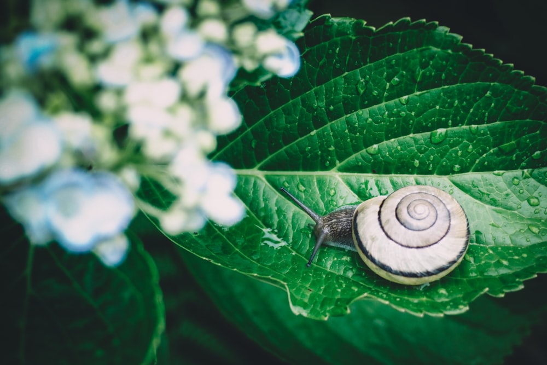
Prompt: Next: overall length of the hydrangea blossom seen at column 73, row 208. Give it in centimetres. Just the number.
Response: 2.9

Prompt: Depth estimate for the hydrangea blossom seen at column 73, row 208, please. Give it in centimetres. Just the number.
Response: 14.3

